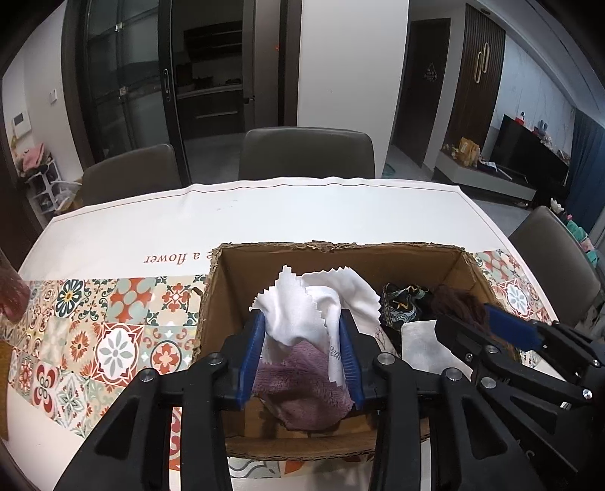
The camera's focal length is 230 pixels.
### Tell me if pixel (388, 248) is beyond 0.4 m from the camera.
Nope.

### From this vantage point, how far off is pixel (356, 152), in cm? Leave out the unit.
58.5

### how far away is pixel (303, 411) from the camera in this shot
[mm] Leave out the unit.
152

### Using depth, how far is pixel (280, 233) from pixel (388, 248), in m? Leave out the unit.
0.262

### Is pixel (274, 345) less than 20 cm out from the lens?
Yep.

